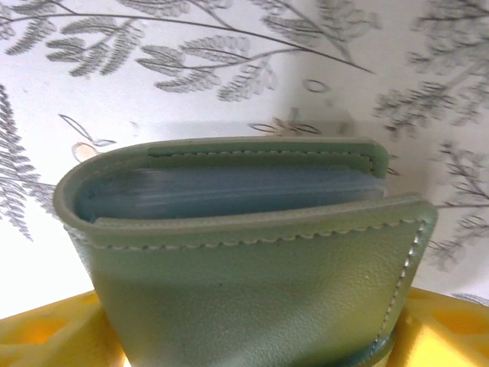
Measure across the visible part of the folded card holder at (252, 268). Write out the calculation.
True size ~ 6.5 cm
Opposite edges: (78, 252), (423, 252)
Apparent size = 423 - 78 = 345 px
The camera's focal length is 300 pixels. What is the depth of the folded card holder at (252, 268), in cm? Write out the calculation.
Depth = focal length * true size / apparent size = 300 * 6.5 / 345 = 5.7 cm
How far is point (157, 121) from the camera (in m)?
0.090
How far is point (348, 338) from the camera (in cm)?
6.6
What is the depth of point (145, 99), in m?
0.087
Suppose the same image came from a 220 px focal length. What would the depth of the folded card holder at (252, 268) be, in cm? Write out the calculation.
Depth = focal length * true size / apparent size = 220 * 6.5 / 345 = 4.1 cm
